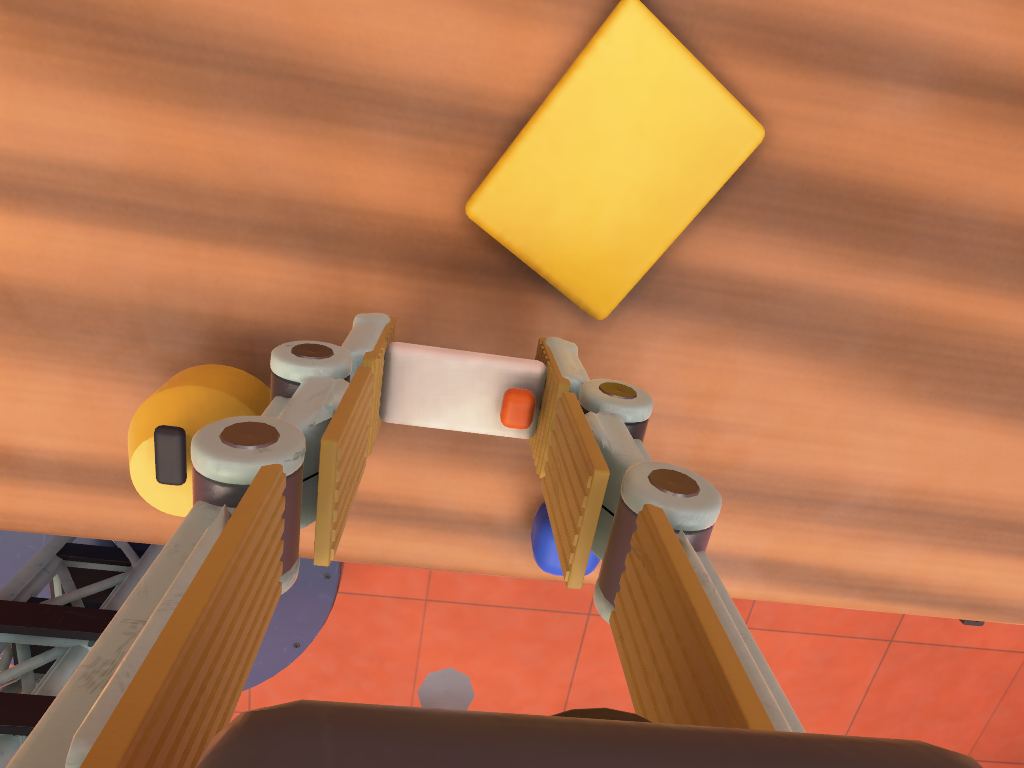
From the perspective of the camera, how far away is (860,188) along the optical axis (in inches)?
9.12

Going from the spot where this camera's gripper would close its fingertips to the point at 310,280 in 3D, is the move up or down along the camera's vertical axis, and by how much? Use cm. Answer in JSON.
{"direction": "up", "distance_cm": 4.1}

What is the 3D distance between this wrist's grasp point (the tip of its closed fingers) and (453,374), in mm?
10

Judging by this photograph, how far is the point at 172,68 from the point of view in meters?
0.205

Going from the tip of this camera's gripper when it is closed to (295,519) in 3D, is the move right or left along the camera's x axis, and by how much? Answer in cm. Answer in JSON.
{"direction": "left", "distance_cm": 2.8}

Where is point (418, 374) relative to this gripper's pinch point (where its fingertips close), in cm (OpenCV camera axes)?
(-1.3, -0.7, -0.8)

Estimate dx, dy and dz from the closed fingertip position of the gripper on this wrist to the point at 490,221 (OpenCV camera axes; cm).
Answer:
(0.8, -5.9, 1.6)

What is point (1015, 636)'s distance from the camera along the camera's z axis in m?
1.276

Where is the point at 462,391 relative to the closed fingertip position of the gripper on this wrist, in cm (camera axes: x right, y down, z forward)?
(0.1, -0.2, -0.5)

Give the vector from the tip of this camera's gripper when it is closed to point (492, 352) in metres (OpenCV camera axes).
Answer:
(0.008, -0.016, 0.042)

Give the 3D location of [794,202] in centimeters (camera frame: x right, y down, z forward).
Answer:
(10.1, -6.5, 23.2)

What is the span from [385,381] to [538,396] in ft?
0.155

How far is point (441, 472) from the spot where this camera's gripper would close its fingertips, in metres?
0.069

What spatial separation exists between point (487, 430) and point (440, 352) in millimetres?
29

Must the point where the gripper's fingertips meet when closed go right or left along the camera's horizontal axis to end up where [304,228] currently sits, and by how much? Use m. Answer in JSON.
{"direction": "left", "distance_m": 0.056}

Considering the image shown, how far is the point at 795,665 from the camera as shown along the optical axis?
4.166 ft

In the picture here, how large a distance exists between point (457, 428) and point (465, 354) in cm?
2.4

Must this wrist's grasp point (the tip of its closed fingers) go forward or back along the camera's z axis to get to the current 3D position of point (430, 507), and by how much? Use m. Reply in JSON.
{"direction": "forward", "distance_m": 0.066}

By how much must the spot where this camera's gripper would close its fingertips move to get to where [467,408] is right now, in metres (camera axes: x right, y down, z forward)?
(0.002, 0.003, -0.002)

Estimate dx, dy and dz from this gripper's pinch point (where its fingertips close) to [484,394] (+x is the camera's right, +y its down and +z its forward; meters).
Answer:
(0.007, -0.001, -0.004)
